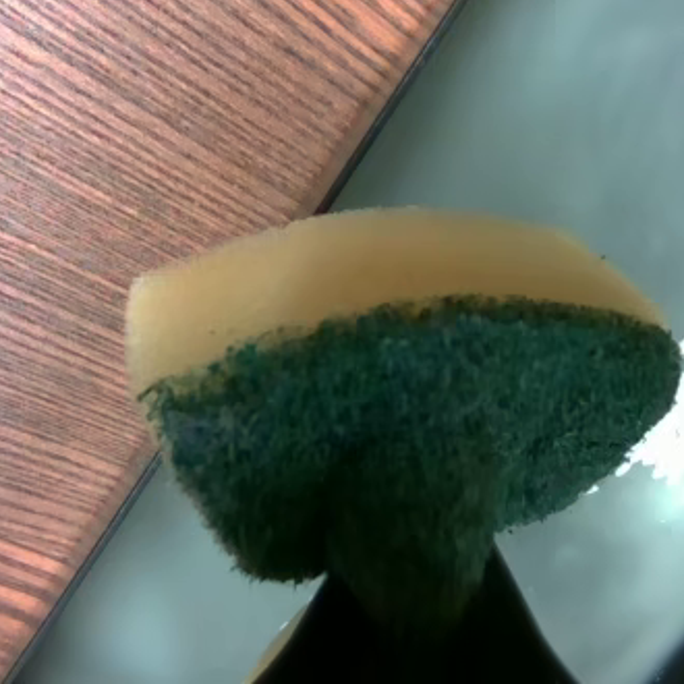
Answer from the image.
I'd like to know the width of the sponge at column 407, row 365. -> 2.1 inches.
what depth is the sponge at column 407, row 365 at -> 2.7 inches.
